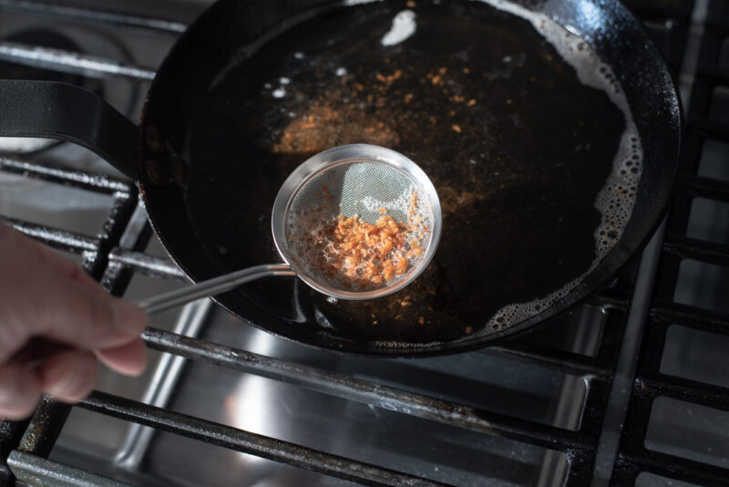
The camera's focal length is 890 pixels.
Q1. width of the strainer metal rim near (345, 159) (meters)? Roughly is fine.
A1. 0.08 meters

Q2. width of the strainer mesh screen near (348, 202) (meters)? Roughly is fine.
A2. 0.07 meters

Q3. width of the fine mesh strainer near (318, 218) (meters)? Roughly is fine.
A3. 0.07 meters

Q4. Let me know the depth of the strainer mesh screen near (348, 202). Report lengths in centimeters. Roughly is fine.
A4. 42 centimeters

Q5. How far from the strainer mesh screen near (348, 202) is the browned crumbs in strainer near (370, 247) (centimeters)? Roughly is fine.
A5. 3 centimeters

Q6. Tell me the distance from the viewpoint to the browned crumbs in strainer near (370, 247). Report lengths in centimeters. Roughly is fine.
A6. 40 centimeters

